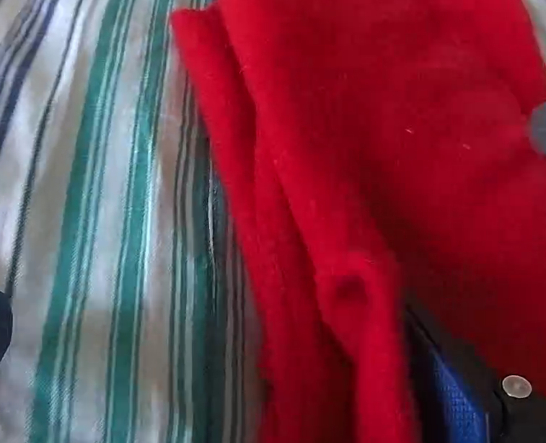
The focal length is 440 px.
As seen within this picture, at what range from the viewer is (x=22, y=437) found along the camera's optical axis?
8.5 cm

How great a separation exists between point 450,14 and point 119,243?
18.1 centimetres

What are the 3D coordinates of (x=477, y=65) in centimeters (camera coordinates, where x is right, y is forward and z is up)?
(9.4, 17.5, 6.5)

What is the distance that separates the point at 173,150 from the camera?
0.133 m

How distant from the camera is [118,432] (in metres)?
0.094

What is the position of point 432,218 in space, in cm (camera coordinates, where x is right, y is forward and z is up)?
(5.1, 13.4, 0.0)

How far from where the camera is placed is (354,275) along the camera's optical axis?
102 millimetres

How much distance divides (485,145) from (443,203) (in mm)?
33

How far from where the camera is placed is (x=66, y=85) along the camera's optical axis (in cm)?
13.2

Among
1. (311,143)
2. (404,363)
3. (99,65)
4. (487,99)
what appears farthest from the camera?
(487,99)

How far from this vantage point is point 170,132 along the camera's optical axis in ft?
0.445

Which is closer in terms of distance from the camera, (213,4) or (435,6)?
(213,4)

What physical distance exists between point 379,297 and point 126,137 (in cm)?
8.8

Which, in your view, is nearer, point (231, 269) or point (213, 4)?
point (231, 269)

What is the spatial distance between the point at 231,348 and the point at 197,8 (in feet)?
0.435

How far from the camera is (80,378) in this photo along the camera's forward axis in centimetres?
9.7

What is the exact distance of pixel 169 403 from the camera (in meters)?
0.102

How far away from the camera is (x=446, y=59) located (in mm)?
168

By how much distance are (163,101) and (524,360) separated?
147 mm

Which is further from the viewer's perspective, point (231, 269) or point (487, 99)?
point (487, 99)

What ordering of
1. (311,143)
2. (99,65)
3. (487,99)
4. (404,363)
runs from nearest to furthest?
(404,363) → (311,143) → (99,65) → (487,99)

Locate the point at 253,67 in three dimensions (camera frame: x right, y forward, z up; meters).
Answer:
(-0.005, 0.128, 0.046)
